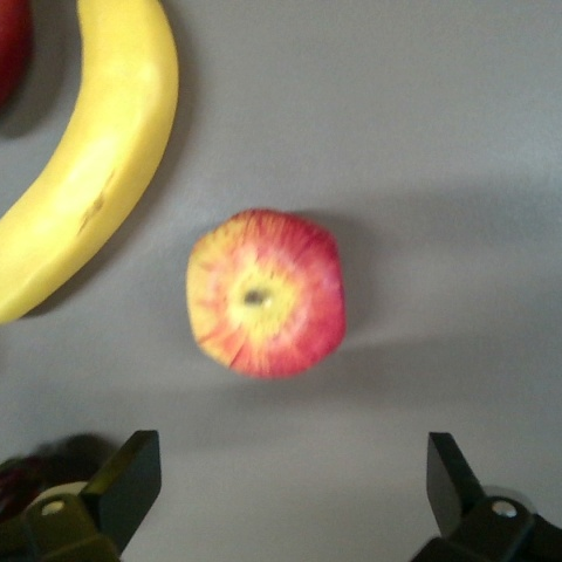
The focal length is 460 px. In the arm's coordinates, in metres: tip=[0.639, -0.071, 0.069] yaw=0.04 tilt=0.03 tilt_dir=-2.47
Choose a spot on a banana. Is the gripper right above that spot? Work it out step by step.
Banana: pixel (98, 172)
Going straight down, the gripper lands at: (305, 388)
Error right in the picture ~ -0.083 m
Error up in the picture ~ 0.108 m
Picture right, in the arm's axes = (cos(yaw), sin(yaw)) = (cos(0.04), sin(0.04)) = (0.999, 0.040)
Picture up, in the arm's axes = (-sin(yaw), cos(yaw)) = (-0.040, 0.999)
Move = error right * picture right + error up * picture up = -0.083 * (0.999, 0.040) + 0.108 * (-0.040, 0.999) = (-0.087, 0.105) m
New position = tip + move = (0.639, -0.071) + (-0.087, 0.105) = (0.552, 0.034) m
Distance to move = sqrt((-0.087)**2 + 0.105**2) = 0.136 m
Lined up (within 0.02 m)? 0.136 >= 0.02, so no
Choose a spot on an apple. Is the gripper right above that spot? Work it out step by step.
Apple: pixel (265, 293)
Going straight down, the gripper lands at: (305, 388)
Error right in the picture ~ -0.010 m
Error up in the picture ~ 0.058 m
Picture right, in the arm's axes = (cos(yaw), sin(yaw)) = (cos(0.04), sin(0.04)) = (0.999, 0.040)
Picture up, in the arm's axes = (-sin(yaw), cos(yaw)) = (-0.040, 0.999)
Move = error right * picture right + error up * picture up = -0.010 * (0.999, 0.040) + 0.058 * (-0.040, 0.999) = (-0.012, 0.058) m
New position = tip + move = (0.639, -0.071) + (-0.012, 0.058) = (0.627, -0.013) m
Distance to move = sqrt((-0.012)**2 + 0.058**2) = 0.059 m
Lined up (within 0.02 m)? 0.059 >= 0.02, so no
